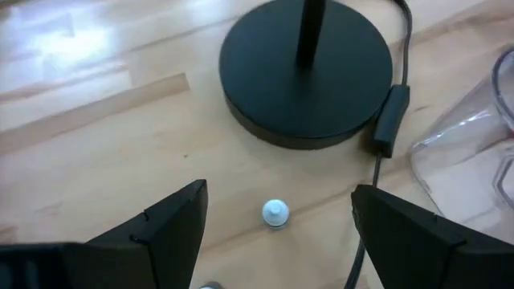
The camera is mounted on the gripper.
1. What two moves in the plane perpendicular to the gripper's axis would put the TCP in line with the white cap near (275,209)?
right: 0.1 inches, down: 1.9 inches
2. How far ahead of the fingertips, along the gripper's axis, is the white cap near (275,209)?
2.4 inches
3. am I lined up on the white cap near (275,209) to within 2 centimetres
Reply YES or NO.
NO
